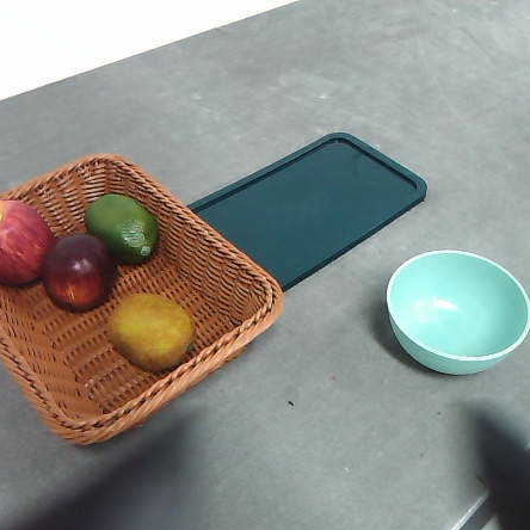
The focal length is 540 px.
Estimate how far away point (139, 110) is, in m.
0.740
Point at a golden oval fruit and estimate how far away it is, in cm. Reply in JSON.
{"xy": [151, 331], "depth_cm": 42.7}
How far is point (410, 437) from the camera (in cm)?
42.9
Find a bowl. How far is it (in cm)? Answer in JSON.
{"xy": [461, 310], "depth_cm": 50.7}
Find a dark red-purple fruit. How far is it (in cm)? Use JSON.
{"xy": [79, 270], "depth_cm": 46.0}
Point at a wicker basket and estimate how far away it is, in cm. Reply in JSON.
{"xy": [13, 346], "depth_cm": 40.6}
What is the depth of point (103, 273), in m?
0.475
